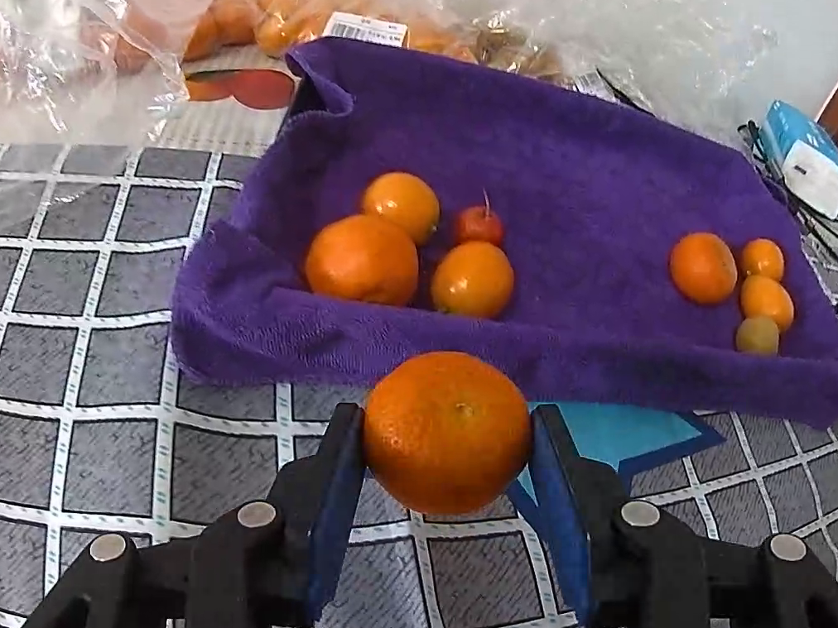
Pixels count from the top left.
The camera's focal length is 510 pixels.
**Picture a shutter sliding down over the image from the top. Which gets covered first: the small red apple at pixel (x=475, y=223) or the large orange at pixel (x=447, y=436)?**
the small red apple

**Nudging the purple towel at pixel (x=594, y=189) so it sits nearer the image's vertical centre line means moving it which way, left or right?**
left

